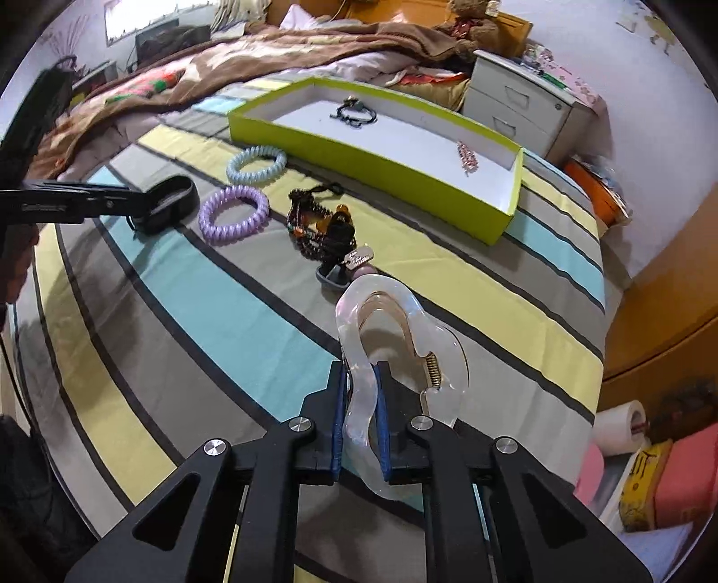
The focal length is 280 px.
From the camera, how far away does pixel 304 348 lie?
14.1 cm

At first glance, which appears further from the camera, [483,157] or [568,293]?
[483,157]

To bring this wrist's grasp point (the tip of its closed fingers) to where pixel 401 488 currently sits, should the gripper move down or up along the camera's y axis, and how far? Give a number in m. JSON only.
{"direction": "down", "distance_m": 0.029}

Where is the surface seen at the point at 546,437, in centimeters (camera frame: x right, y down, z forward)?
(11.3, 8.2, 12.2)

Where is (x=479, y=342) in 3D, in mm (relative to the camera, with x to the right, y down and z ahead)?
(71, 24, 149)

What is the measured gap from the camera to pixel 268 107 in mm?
249

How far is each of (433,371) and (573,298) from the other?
0.540ft

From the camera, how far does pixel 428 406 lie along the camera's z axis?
95mm

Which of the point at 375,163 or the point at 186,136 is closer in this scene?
the point at 375,163

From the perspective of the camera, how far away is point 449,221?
7.55 inches

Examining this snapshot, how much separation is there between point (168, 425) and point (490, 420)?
17.3cm

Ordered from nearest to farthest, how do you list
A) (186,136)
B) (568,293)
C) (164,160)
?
(568,293) → (164,160) → (186,136)

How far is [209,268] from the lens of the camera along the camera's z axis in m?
0.158

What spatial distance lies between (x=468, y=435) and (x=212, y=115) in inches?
17.09

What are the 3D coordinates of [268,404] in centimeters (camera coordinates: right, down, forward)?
(-4.4, 5.1, 12.4)

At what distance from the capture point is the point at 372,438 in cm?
9.1

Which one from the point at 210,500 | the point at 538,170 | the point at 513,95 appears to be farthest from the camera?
the point at 513,95

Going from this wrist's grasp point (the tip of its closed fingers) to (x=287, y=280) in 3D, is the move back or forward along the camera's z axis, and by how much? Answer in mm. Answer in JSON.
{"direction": "forward", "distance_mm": 30}

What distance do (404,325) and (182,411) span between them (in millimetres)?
121

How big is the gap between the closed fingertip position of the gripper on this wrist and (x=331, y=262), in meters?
0.064

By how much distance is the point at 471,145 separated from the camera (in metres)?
0.255

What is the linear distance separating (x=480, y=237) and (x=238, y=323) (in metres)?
0.174

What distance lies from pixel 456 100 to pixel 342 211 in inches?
39.65

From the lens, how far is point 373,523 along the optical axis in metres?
0.099

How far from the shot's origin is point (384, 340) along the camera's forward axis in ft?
0.482

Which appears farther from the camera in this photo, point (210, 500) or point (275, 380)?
point (275, 380)

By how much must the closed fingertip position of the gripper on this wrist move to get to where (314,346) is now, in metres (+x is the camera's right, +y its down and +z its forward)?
(-0.023, -0.013, 0.012)
